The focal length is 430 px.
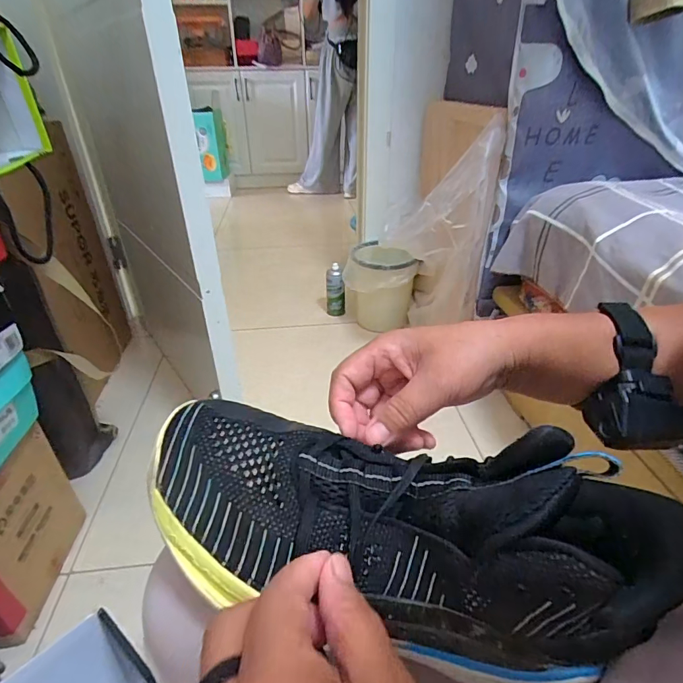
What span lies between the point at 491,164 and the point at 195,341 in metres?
0.877

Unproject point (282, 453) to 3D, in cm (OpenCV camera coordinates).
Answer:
(-3.3, 6.2, 23.6)

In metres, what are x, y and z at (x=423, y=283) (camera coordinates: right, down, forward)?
(0.246, -0.173, 1.282)

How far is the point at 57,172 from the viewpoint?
3.153ft

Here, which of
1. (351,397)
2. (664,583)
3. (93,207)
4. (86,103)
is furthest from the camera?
(93,207)

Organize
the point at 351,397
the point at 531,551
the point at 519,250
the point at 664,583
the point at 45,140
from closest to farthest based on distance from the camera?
the point at 531,551 < the point at 664,583 < the point at 351,397 < the point at 45,140 < the point at 519,250

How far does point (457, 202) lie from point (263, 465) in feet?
2.594

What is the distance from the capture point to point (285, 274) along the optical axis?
6.011 ft

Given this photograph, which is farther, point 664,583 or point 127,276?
point 127,276

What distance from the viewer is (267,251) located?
1.854 meters

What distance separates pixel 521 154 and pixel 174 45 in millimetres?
666

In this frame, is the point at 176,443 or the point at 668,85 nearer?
the point at 176,443

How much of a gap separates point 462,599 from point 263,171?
278.5 centimetres

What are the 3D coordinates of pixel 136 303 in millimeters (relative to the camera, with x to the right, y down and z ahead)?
(-644, -119, 1344)

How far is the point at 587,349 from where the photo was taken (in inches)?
11.24

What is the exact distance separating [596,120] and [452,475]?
3.051 feet

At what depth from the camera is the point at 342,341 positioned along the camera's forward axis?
130.3 cm

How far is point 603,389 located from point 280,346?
998 mm

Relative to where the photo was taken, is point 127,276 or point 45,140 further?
point 127,276

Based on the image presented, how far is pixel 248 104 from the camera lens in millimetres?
2463

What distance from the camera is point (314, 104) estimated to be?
2.405 m

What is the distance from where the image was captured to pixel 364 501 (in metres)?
0.230

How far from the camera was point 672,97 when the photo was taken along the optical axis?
0.857 meters
